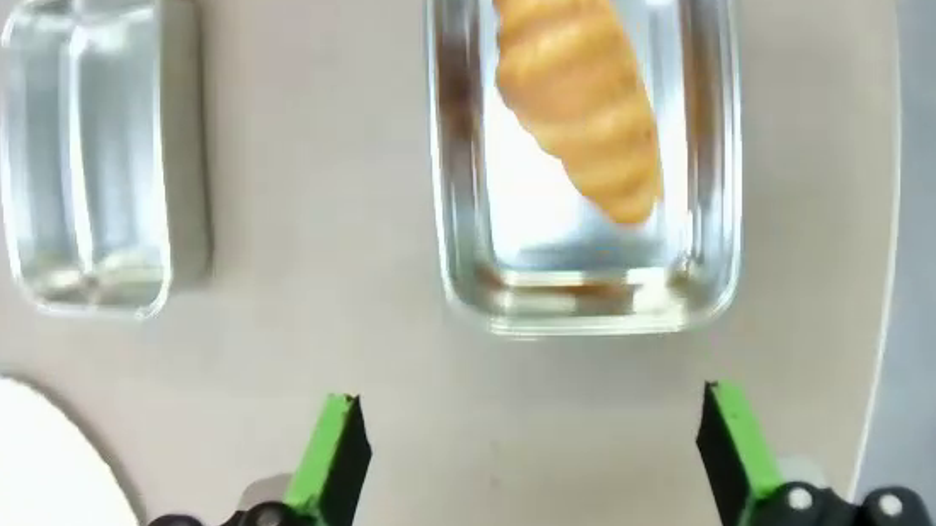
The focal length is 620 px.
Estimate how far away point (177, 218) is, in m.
0.280
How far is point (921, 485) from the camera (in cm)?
118.8
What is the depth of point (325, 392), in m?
0.332
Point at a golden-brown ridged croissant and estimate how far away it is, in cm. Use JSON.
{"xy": [570, 82], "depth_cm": 22.7}
